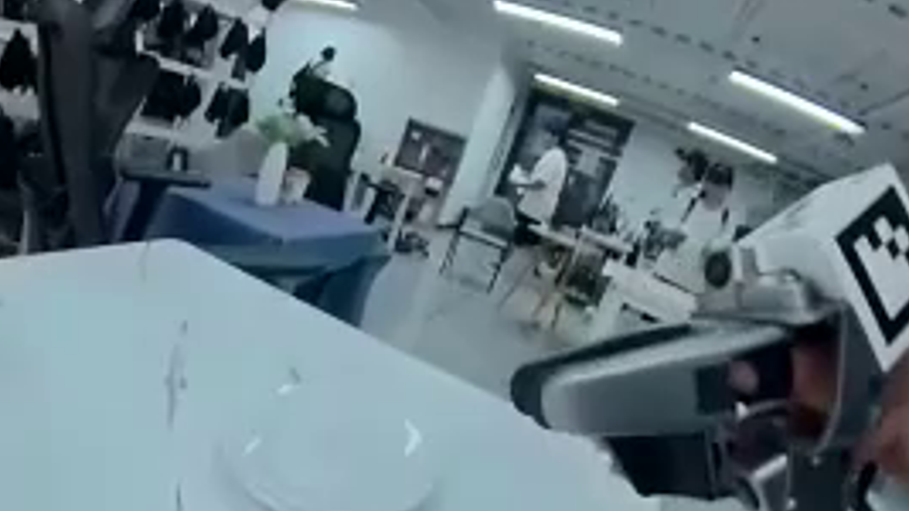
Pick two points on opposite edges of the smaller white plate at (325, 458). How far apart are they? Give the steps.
Actual span ≈ 14.3 cm
Edge pixels: (256, 420), (418, 508)
Span in pixels = √((418 - 256)² + (508 - 420)²) = 184 px
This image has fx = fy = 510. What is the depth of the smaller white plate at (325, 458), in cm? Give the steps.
Distance = focal length × actual span / span in pixels = 510 × 14.3 / 184 = 39.6 cm
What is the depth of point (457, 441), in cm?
46.9
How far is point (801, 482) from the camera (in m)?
0.182
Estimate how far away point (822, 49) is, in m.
3.024
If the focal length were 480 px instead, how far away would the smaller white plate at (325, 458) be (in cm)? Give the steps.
Distance = focal length × actual span / span in pixels = 480 × 14.3 / 184 = 37.3 cm
